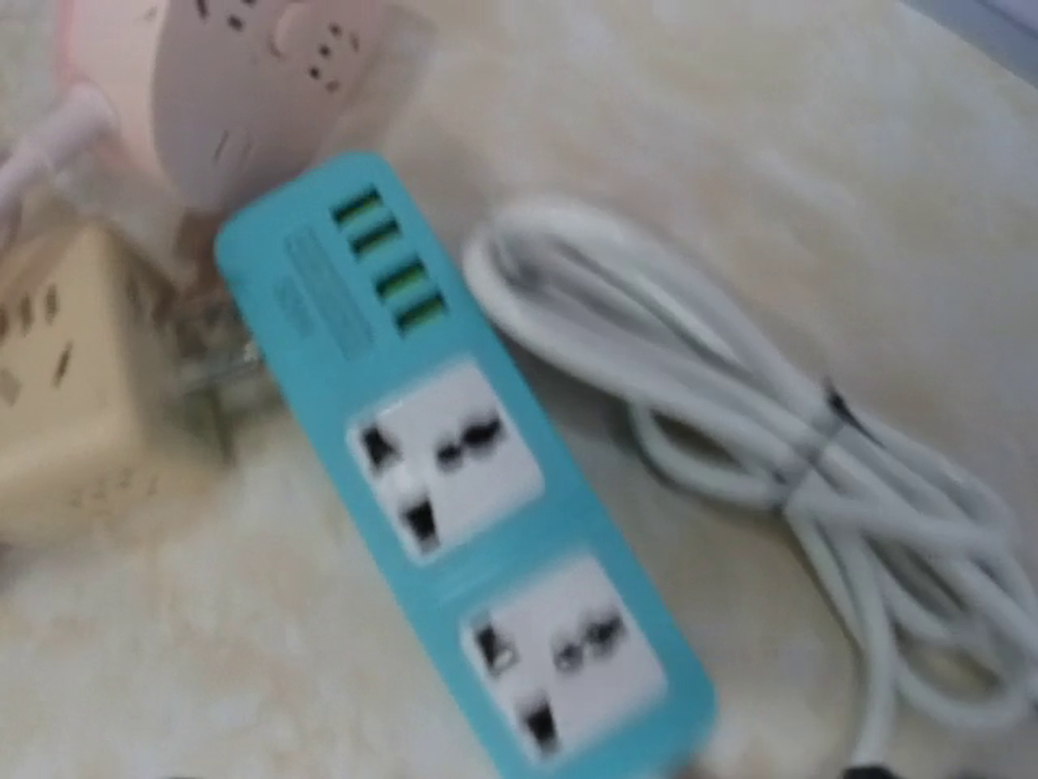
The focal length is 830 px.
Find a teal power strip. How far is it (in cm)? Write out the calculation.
Pixel: (549, 633)
Endpoints: (368, 545), (555, 431)
Span in the image = √((555 - 368)² + (545 - 431)²) = 219 px
Actual span ≈ 4.8 cm
Distance = focal length · actual span / span in the image = 830 · 4.8 / 219 = 18.2 cm
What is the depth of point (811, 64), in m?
0.242
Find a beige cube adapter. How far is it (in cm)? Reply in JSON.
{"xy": [99, 437], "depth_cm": 15.6}
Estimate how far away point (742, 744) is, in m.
0.193
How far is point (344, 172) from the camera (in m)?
0.198
